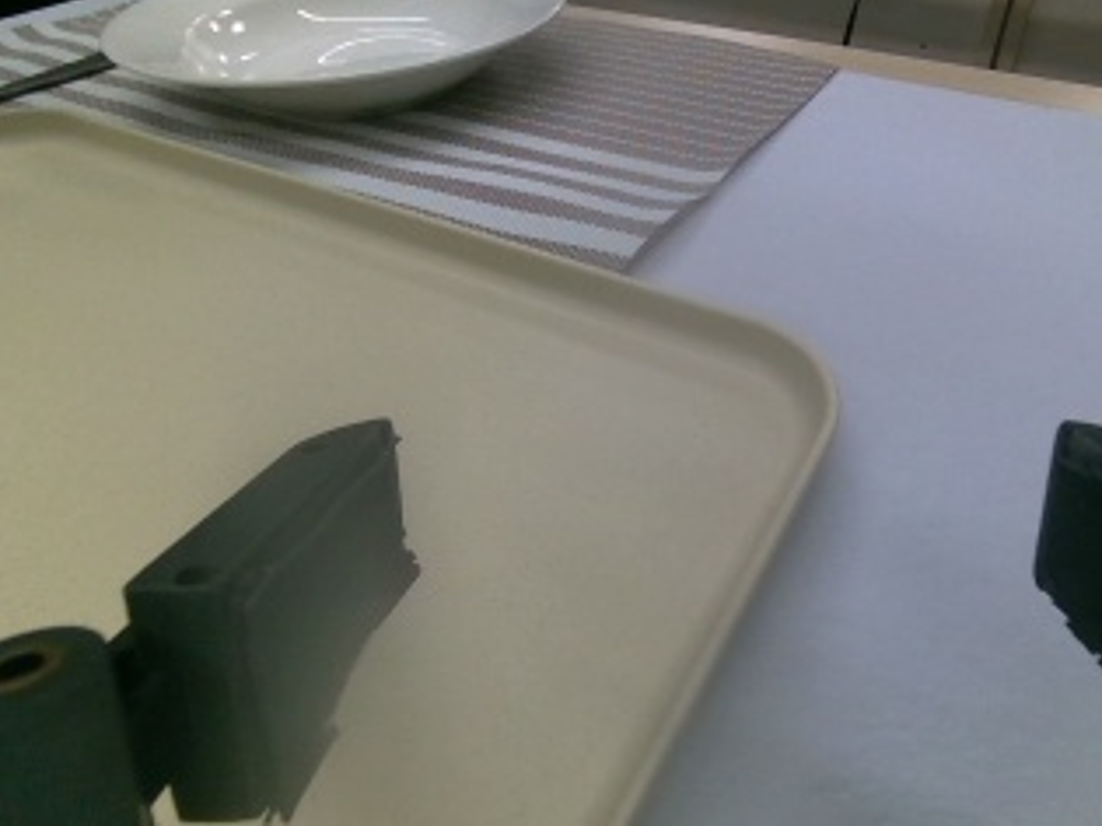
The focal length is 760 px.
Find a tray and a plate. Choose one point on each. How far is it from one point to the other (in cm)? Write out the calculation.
Tray: pixel (180, 309), depth ≈ 23.0 cm
Plate: pixel (320, 50), depth ≈ 39.5 cm
Gap across the image ≈ 15.9 cm
Depth gap = 39.5 − 23.0 = 16.5 cm
Total distance = √(gap across the image² + depth gap²) = √(15.9² + 16.5²) = 22.9 cm
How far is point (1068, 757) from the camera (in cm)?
13.9
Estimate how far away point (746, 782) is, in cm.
13.7
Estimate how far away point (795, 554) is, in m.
0.172
